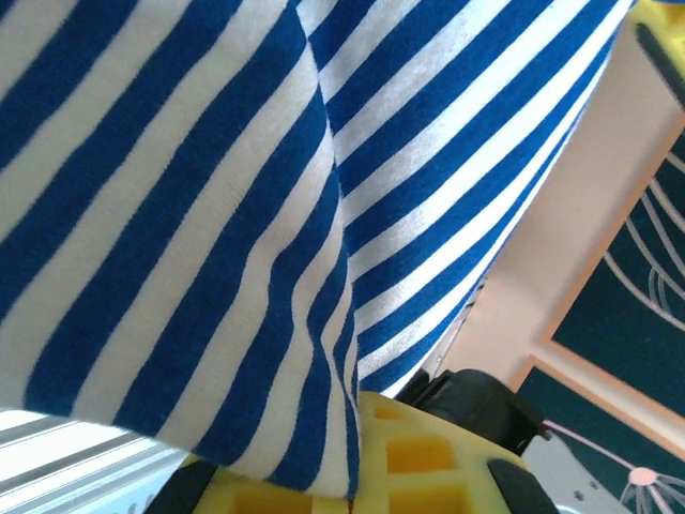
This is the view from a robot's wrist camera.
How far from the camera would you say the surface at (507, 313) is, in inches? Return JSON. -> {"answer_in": 23.4}
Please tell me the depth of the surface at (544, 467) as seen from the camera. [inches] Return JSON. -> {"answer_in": 10.5}
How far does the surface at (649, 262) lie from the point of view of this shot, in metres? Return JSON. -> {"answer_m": 0.495}
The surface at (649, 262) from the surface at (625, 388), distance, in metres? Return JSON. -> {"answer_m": 0.155}
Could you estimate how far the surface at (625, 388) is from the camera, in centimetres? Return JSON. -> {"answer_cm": 51.3}
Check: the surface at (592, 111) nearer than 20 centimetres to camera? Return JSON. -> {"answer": false}
